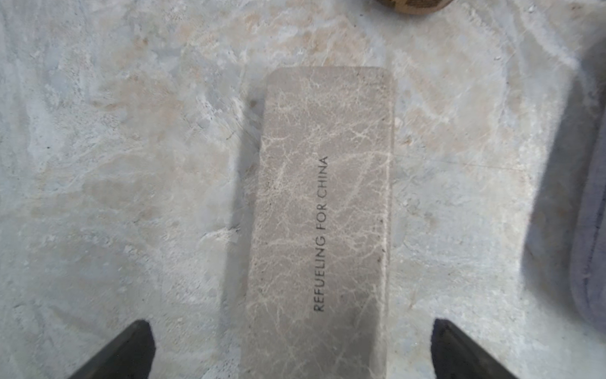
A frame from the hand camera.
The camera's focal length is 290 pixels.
how about point (347, 146), is it farther than 90 millimetres from the camera
Yes or no?
=> Yes
Of point (598, 89) and point (60, 200), which one is farther from the camera?
=> Point (60, 200)
Is the gap between the camera and point (526, 361) smaller than 70 millimetres? Yes or no?
=> No
Checking: how far is point (203, 344) from my camera right now?
=> 175 millimetres
Quick one: depth of point (188, 52)?
=> 190 millimetres
How far off is point (115, 149) from whoever took this picture?
=> 192 millimetres
How far is it from point (60, 200) over to point (347, 146)?
=> 197 millimetres
